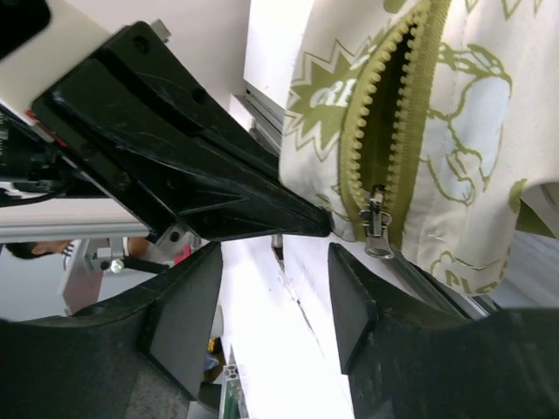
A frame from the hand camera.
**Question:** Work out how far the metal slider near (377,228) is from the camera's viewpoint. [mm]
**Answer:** 126

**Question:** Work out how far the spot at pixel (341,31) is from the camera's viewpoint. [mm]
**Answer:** 124

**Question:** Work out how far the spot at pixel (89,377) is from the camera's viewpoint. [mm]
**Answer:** 57

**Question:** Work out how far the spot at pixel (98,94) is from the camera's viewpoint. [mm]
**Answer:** 141

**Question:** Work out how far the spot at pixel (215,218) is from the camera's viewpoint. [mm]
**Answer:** 191

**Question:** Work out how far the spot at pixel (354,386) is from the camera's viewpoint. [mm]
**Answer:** 95

